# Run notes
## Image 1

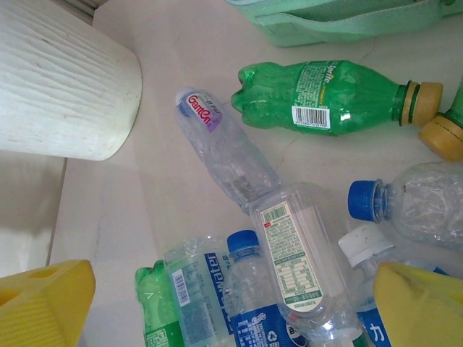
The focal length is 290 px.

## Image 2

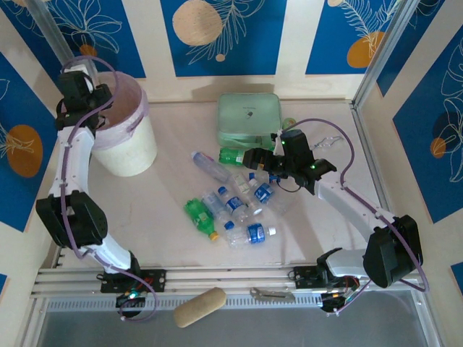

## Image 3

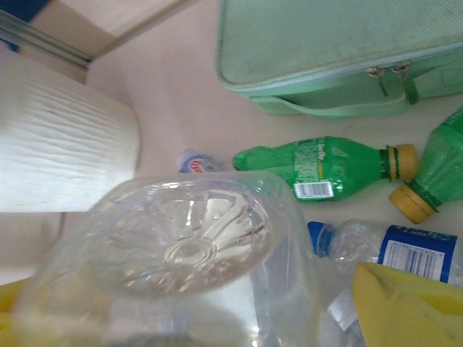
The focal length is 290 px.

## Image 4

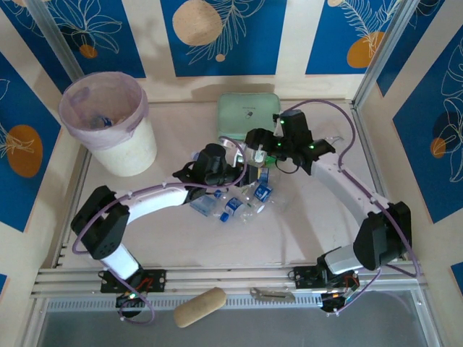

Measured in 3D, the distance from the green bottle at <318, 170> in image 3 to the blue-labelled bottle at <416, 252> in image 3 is nine centimetres.
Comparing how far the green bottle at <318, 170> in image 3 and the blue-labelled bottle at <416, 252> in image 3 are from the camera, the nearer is the blue-labelled bottle.
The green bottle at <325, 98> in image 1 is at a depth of twenty-one centimetres.
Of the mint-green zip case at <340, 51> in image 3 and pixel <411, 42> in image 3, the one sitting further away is the mint-green zip case at <340, 51> in image 3.
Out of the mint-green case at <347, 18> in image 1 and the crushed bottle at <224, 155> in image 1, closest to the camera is the mint-green case.
